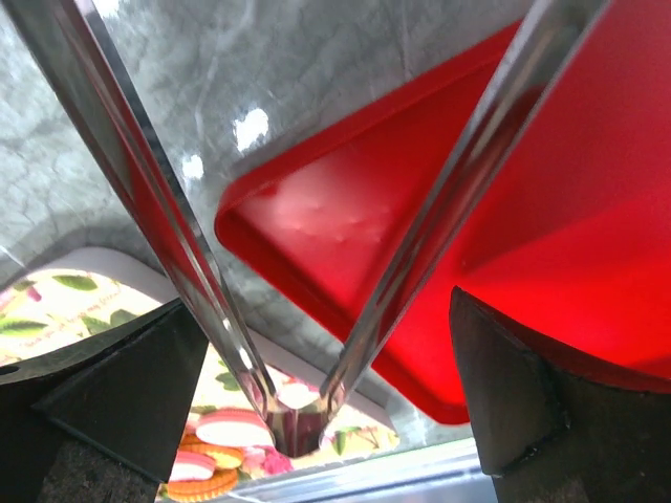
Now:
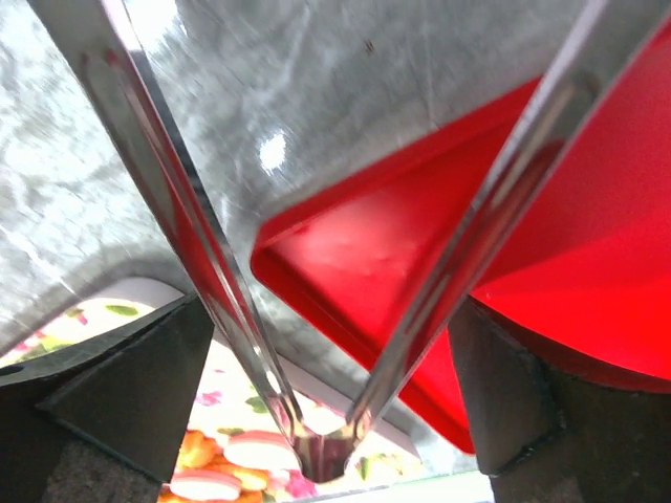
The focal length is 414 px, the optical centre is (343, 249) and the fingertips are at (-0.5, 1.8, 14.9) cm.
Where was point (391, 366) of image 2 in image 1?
[364, 337]
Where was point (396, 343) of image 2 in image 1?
[369, 314]
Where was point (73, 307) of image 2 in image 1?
[22, 280]
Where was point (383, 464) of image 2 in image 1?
[358, 438]
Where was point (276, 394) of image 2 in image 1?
[247, 370]
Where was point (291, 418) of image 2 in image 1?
[264, 394]
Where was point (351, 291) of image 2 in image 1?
[323, 259]
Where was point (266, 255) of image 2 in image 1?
[232, 219]
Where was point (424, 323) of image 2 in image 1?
[396, 293]
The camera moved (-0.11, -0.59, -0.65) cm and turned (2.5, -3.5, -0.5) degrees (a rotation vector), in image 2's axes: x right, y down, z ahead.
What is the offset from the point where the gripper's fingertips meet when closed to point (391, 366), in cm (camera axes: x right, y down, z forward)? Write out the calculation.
In image 1: (364, 337)
Lens distortion: small
With the camera's turn undone = (364, 337) rotated by (-2.5, 3.5, 0.5) degrees = (389, 357)
Parallax in y = 357 − 366 = -9 px, too small to triangulate
Estimated depth ≈ 14.8 cm
Right of the camera = (x − centre x) × depth ÷ focal length = (391 − 343) × 14.8 ÷ 414 = 1.7 cm
Down from the camera = (y − centre y) × depth ÷ focal length = (366 − 249) × 14.8 ÷ 414 = 4.2 cm
Offset = (right, down, depth) − fingertips = (1.7, 4.2, 14.8) − (-0.5, 1.8, 14.9) = (2.2, 2.4, -0.1) cm
Between the fingers? maybe
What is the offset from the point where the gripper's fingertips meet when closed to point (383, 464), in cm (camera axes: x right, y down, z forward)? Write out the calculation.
In image 1: (358, 438)
Lens distortion: small
With the camera's turn undone = (358, 438) rotated by (-2.5, 3.5, 0.5) degrees = (382, 461)
Parallax in y = 461 − 464 = -3 px, too small to triangulate
Estimated depth ≈ 26.3 cm
Right of the camera ≈ 2.6 cm
Down from the camera ≈ 13.8 cm
Offset = (right, down, depth) − fingertips = (2.6, 13.8, 26.3) − (-0.5, 1.8, 14.9) = (3.1, 12.0, 11.4) cm
Between the fingers? no
